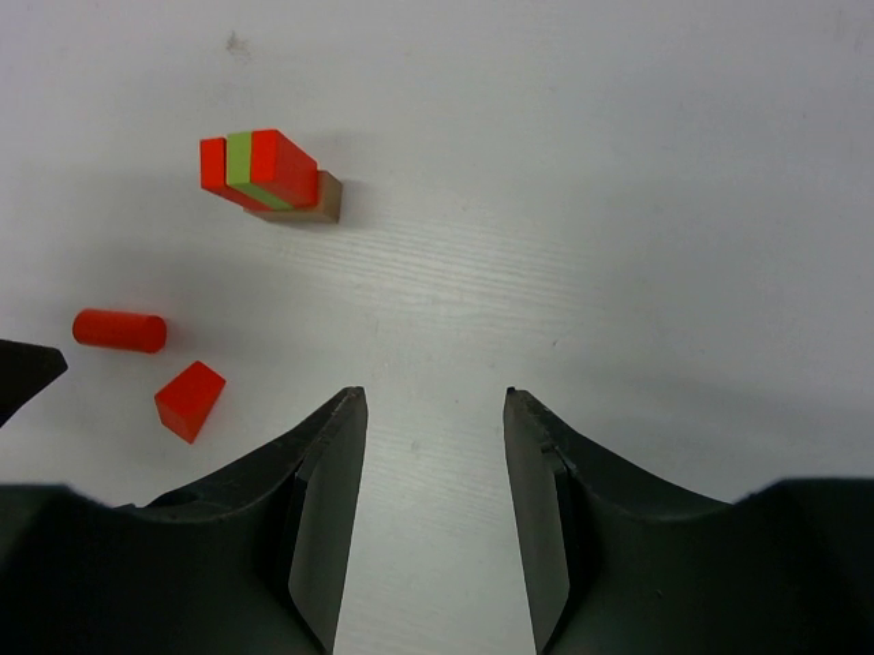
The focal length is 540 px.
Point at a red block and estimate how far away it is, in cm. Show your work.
Location: (186, 401)
Endpoints: (168, 427), (208, 367)
Size in pixels = sqrt((208 - 168)**2 + (427 - 367)**2) = 72 px
True size ~ 4.4 cm
Distance from the camera = focal length * true size / size in pixels = 540 * 4.4 / 72 = 33.0 cm
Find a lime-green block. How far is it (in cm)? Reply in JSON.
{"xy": [238, 173], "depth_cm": 25.3}
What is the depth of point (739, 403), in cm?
27.3
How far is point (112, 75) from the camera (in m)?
0.356
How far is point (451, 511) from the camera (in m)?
0.302
